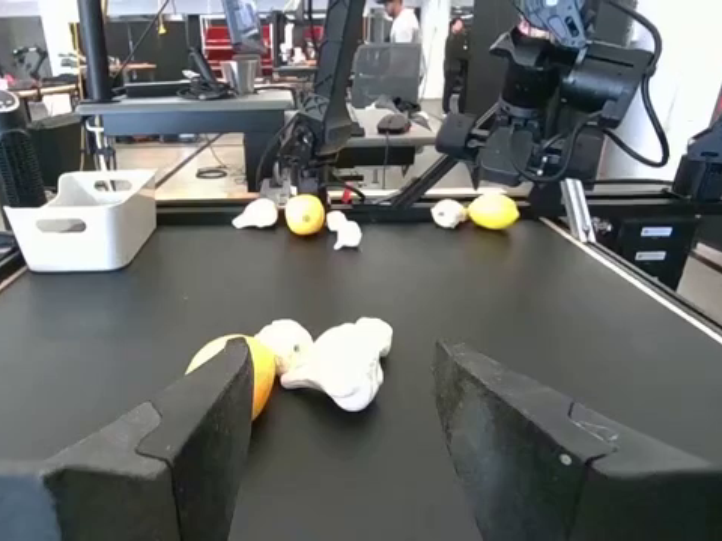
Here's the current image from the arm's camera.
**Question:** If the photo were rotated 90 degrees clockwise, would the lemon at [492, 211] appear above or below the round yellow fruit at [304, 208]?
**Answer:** below

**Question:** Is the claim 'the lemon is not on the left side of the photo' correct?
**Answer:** yes

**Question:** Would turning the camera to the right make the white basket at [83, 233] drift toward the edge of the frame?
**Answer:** yes

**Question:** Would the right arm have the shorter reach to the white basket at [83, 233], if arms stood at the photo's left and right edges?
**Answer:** no

